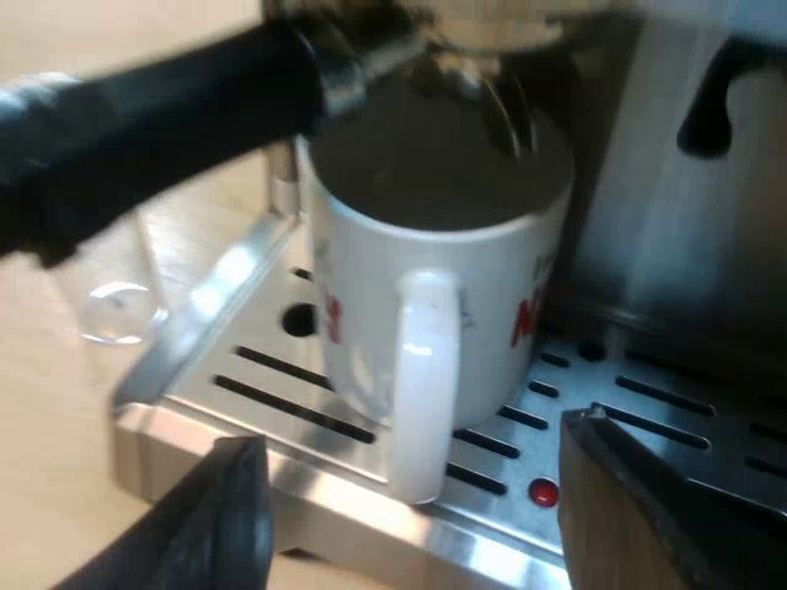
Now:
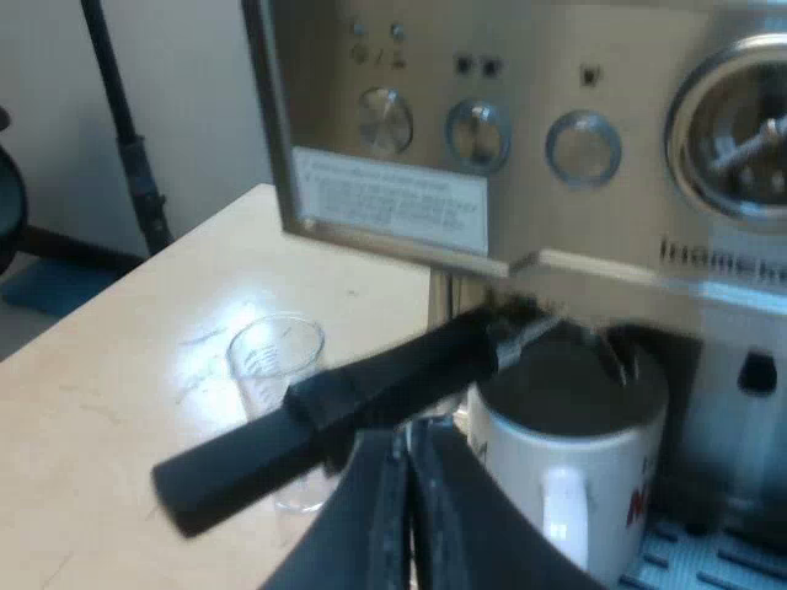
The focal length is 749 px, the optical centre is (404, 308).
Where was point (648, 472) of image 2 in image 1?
[541, 278]
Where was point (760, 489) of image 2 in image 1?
[671, 303]
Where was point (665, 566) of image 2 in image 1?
[554, 395]
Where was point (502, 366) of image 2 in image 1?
[334, 111]
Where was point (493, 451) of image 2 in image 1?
[332, 253]
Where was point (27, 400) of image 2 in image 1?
out of view
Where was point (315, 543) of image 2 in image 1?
on the gripper
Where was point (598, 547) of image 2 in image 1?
[471, 376]
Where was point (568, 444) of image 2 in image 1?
[436, 237]
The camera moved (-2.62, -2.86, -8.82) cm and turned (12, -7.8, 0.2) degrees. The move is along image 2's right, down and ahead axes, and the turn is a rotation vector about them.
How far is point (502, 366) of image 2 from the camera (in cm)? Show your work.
In image 1: (334, 111)
Lens distortion: small
Corrected for the turn = (334, 111) rotated by (-12, 7.8, -0.2) degrees = (437, 273)
Parallax in y = 273 − 366 = -93 px
Pixels from centre = 273 − 308 = -35 px
Depth = (focal length × move down − pixels from centre × move ahead) / parallax = (749 × (-2.86) − (-35) × (-8.82)) / (-93) = (-2142.14 − 308.7) / (-93) = -2450.84 / (-93) = 26.4 cm
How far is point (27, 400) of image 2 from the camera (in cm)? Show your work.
In image 1: out of view, so can't triangulate
Estimated depth ≈ 54.9 cm
